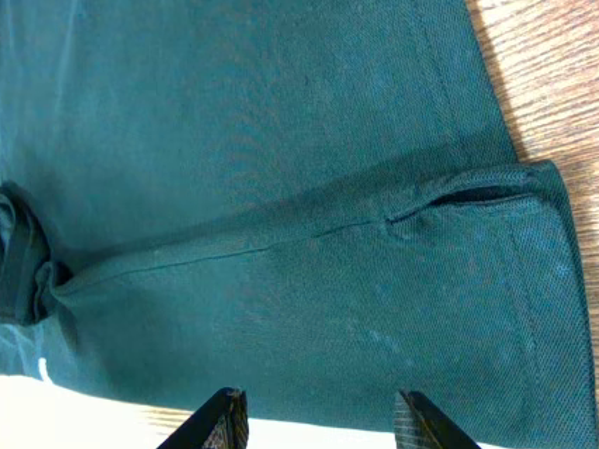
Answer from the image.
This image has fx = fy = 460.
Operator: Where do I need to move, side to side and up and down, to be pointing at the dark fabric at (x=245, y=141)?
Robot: 3.6 cm left, then 2.6 cm up
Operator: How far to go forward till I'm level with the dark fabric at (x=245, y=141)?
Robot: 14.1 cm
